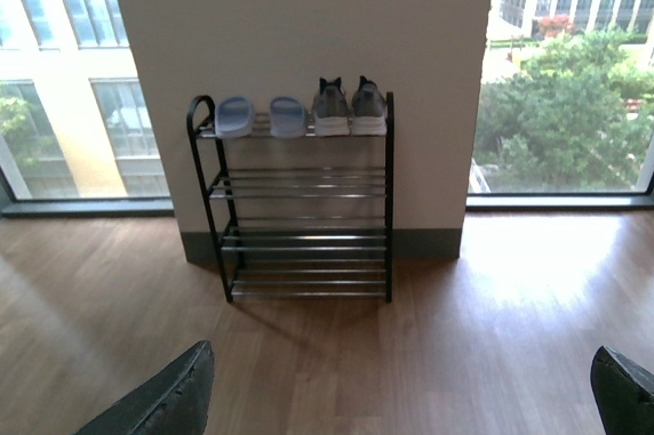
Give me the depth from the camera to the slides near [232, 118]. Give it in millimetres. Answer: 1193
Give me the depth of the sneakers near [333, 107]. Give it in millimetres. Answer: 1175
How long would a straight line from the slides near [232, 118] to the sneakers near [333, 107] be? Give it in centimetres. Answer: 26.7
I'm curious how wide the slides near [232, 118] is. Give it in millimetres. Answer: 102
